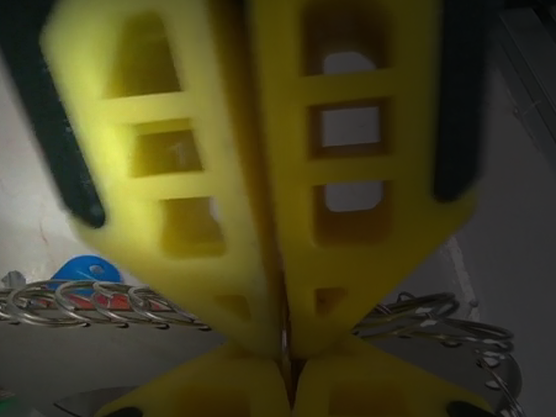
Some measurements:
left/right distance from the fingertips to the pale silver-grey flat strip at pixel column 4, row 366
Left 3.0 inches.
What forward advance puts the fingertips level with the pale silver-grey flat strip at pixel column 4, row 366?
Approx. 0.8 inches.
